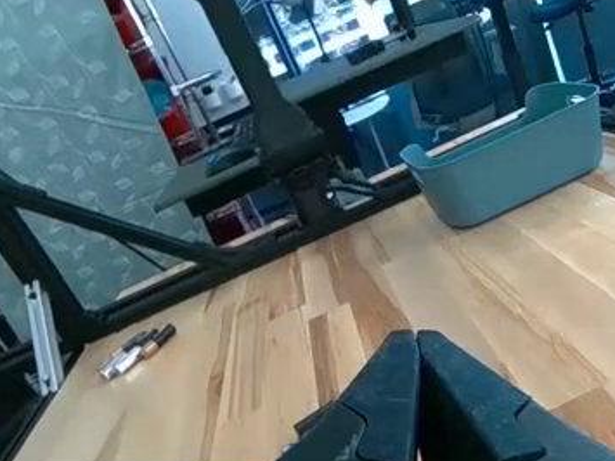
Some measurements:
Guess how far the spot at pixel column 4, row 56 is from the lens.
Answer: 2225 mm
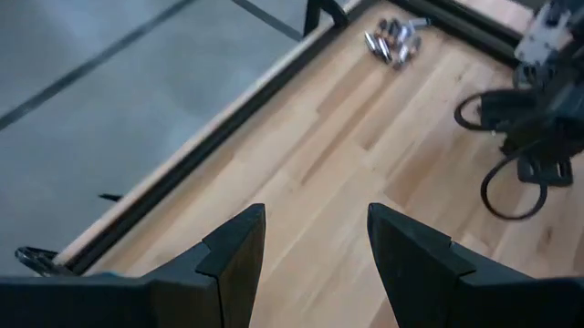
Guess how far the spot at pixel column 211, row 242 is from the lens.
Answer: 72 mm
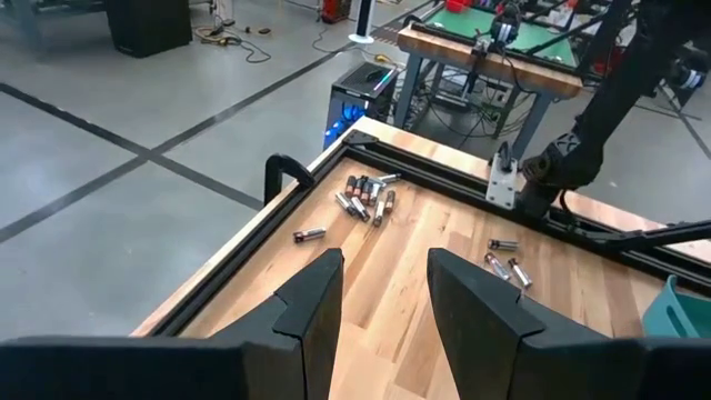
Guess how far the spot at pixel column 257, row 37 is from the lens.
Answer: 3714 mm
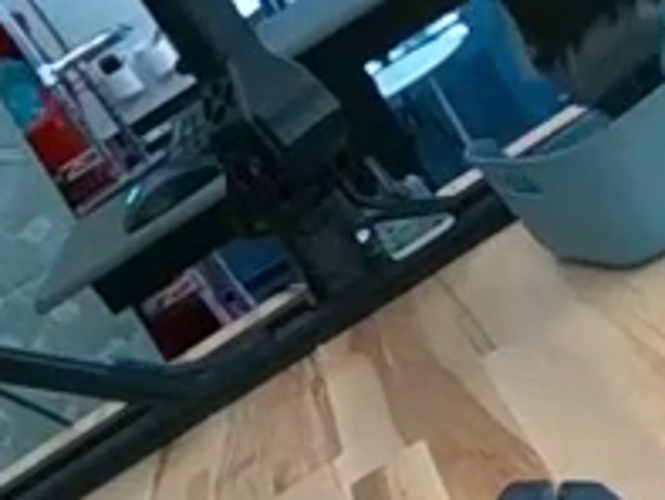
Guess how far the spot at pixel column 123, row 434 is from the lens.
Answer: 778 mm
